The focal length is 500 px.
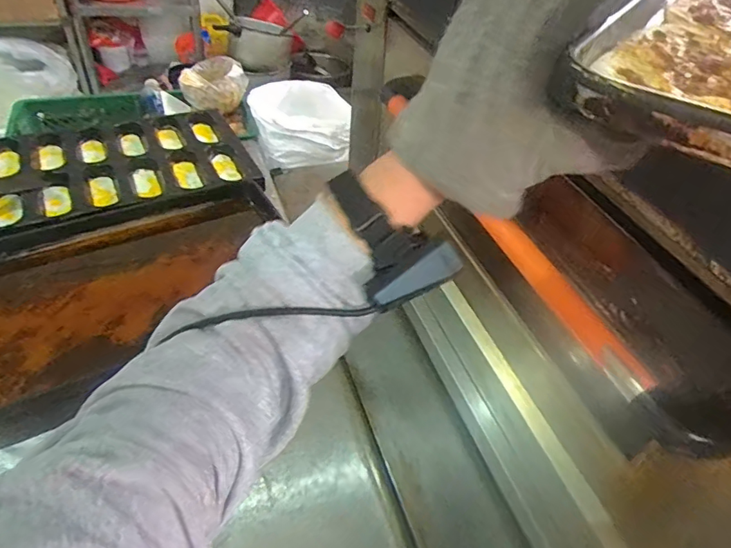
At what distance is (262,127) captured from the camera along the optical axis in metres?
1.429

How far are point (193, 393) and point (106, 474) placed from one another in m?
0.063

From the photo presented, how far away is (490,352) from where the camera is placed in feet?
2.566

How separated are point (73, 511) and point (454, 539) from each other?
63.2cm

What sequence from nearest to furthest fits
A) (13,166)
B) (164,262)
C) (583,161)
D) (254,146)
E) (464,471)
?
(583,161), (464,471), (164,262), (13,166), (254,146)

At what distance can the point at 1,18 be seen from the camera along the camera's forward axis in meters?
2.029

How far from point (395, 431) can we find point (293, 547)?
0.242m

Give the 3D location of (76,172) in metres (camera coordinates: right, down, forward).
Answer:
(-0.666, -0.235, 1.160)

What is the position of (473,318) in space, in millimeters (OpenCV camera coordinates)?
(173, 72, 806)

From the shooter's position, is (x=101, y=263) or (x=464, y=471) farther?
(x=101, y=263)

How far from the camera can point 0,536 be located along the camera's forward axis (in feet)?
0.667

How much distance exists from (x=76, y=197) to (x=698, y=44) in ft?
3.702

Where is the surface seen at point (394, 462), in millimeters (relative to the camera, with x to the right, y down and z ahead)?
(46, 298, 793)

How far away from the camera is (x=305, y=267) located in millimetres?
341

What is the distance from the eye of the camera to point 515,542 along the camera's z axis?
2.368 feet

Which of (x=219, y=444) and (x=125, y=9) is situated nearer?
(x=219, y=444)

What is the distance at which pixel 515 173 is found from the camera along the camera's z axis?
12.94 inches

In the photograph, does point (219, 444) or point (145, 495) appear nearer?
point (145, 495)

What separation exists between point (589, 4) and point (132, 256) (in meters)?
1.029

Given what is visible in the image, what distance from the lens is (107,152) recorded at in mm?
1222

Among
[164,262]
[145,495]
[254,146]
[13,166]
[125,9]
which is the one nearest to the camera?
[145,495]

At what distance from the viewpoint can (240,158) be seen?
4.148ft

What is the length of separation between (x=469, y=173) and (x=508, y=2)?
10.1cm
